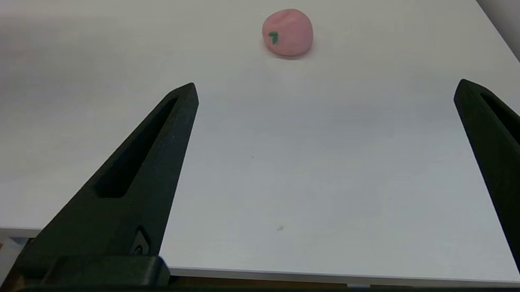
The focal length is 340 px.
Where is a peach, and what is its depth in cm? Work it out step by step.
Position in the image: (287, 32)
Opposite edges: (262, 33), (312, 33)
Size in pixels = 312 − 262 = 50 px
Actual size ≈ 6.3 cm
Depth = focal length × actual size / size in pixels = 340 × 6.3 / 50 = 42.8 cm
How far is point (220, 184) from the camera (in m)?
0.287
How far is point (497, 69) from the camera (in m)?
0.414
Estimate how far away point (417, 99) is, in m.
0.370
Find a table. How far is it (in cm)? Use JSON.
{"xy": [117, 73], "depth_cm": 39.8}
